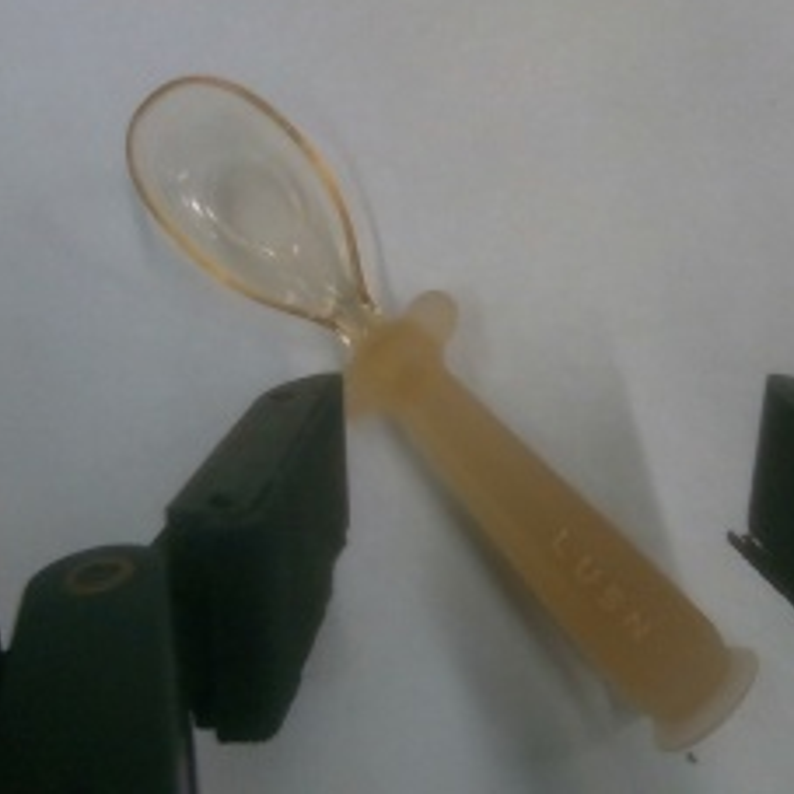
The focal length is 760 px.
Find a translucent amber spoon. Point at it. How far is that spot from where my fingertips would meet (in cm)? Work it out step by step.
Where the fingertips would meet: pixel (542, 419), depth ~ 11.2 cm
Translucent amber spoon: pixel (239, 187), depth ~ 13.7 cm
Ahead = object depth - fingertip depth = 13.7 - 11.2 = 2.5 cm
Right of the fingertips ~ -5.2 cm
Down from the fingertips ~ -4.0 cm
Distance = sqrt(ahead**2 + right**2 + down**2) = sqrt(2.5**2 + (-5.2)**2 + (-4.0)**2) = 7.0 cm
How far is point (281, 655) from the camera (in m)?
0.071
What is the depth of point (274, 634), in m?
0.069
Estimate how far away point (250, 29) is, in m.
0.141
